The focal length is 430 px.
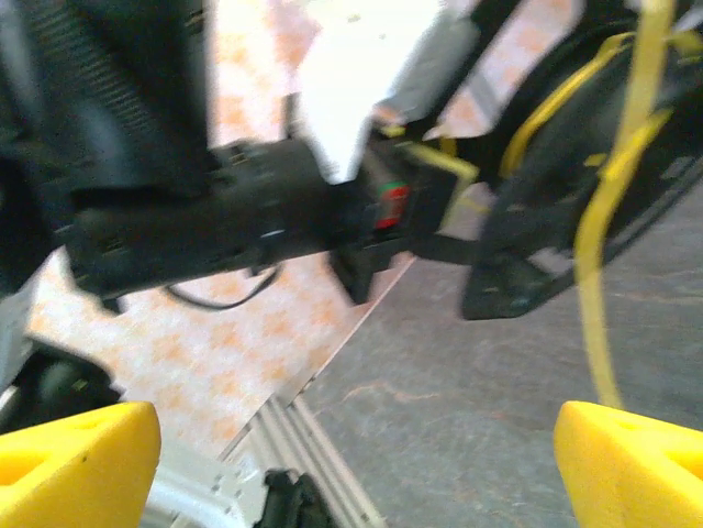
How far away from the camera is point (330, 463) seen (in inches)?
24.74

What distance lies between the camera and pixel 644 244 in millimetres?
526

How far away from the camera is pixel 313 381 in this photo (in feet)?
2.54

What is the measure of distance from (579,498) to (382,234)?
130mm

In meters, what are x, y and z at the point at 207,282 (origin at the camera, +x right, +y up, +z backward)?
(-0.251, -0.037, -0.722)

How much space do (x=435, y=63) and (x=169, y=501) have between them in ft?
1.39

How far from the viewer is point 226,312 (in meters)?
0.75

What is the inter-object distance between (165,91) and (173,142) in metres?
0.02

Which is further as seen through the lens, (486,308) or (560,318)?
(560,318)

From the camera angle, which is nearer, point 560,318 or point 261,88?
point 560,318

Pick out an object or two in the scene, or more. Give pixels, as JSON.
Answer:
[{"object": "cables", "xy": [591, 297]}]

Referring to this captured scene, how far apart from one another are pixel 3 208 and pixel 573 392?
20.11 inches

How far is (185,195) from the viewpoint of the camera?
166mm

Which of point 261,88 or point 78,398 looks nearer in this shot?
point 78,398

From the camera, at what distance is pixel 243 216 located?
0.585ft

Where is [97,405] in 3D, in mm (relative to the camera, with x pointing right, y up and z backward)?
(-229, -128, -376)

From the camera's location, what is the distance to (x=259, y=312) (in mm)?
780

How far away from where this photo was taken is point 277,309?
0.79 m
